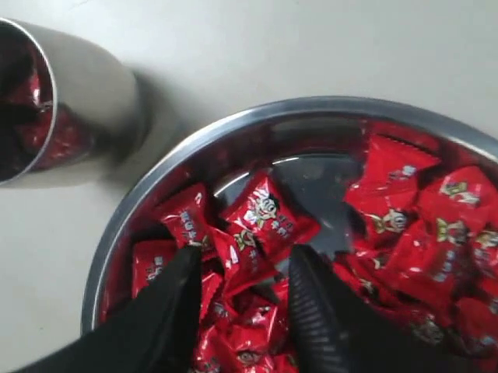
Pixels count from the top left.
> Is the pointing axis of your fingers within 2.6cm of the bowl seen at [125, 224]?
no
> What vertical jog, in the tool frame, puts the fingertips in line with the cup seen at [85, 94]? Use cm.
Go 4.6cm up.
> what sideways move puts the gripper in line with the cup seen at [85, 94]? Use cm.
6.4cm to the left, more or less.
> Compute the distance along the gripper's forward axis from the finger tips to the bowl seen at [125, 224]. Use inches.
2.3in ahead.
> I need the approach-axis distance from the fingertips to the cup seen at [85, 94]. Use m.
Approximately 0.056m.
